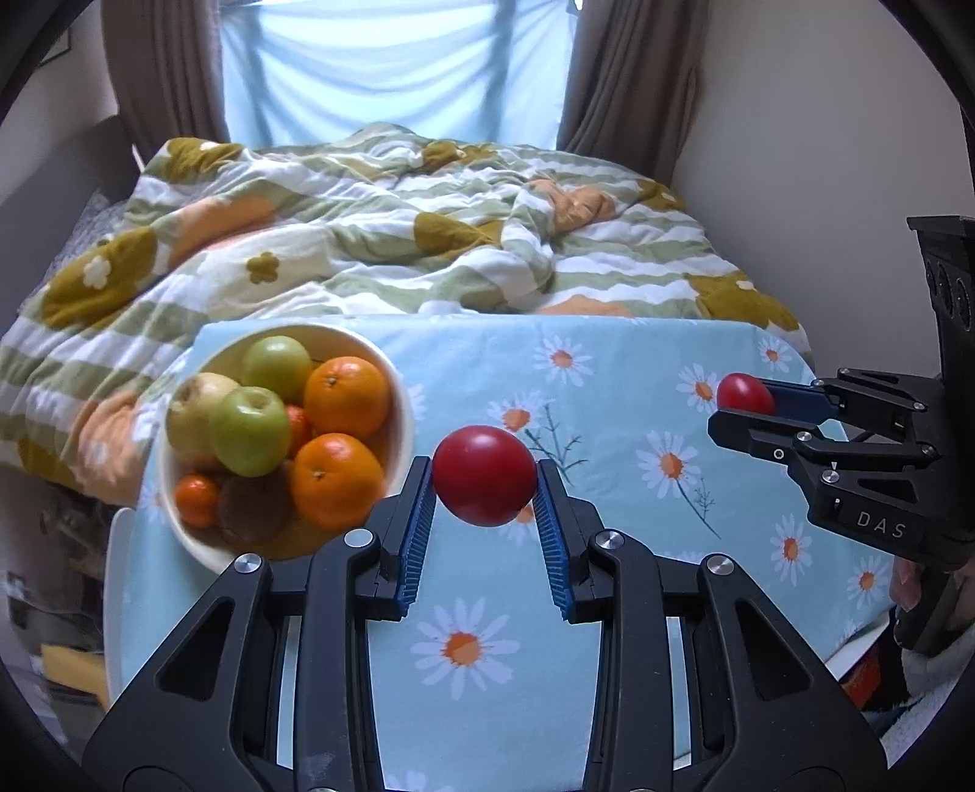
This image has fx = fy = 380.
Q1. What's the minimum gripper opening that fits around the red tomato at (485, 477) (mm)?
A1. Around 32 mm, I'd say.

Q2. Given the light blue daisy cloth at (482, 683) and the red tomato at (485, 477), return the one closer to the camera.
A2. The closer one is the red tomato.

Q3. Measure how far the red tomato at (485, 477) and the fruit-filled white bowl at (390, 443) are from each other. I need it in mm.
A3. I get 152 mm.

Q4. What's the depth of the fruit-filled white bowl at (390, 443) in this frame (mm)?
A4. Roughly 241 mm from the viewpoint.

